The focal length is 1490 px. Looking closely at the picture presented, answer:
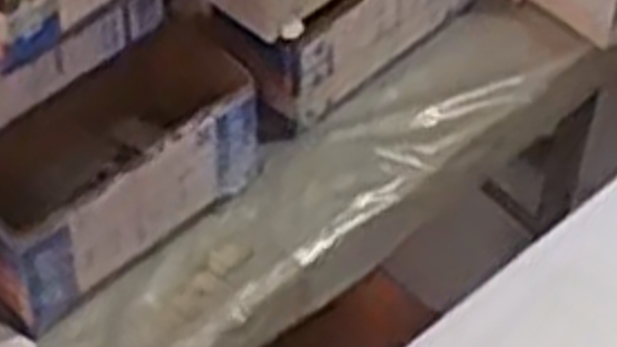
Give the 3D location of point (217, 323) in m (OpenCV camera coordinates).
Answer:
(-0.046, 0.076, 0.757)

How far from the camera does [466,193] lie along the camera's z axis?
85.2cm

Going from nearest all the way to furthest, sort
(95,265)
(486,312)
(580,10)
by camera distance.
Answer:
(486,312), (95,265), (580,10)

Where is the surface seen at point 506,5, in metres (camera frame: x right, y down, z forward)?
(0.117, -0.099, 0.899)

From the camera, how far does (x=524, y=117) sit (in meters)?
0.858

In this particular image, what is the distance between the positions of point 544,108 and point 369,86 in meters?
0.103

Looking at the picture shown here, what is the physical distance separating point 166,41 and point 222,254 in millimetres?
118

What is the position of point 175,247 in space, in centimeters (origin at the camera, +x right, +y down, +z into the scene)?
(-6.9, 3.8, 77.6)

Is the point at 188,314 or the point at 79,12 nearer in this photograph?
the point at 79,12

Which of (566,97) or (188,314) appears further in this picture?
(566,97)

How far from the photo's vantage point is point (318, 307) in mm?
806

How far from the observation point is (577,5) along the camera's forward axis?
2.831ft

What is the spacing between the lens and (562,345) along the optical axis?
1.925 feet

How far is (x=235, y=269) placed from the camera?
777 mm

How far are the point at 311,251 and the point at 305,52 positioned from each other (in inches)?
4.12

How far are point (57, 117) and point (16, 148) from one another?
1.06 inches

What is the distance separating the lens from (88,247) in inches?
28.72

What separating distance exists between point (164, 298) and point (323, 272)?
8.8cm

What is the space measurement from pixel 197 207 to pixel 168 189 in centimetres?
4.0

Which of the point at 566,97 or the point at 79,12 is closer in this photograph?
the point at 79,12

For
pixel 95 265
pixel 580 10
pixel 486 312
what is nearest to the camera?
pixel 486 312

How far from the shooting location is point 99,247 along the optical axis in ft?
2.413

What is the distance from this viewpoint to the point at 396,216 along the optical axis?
81.5 cm
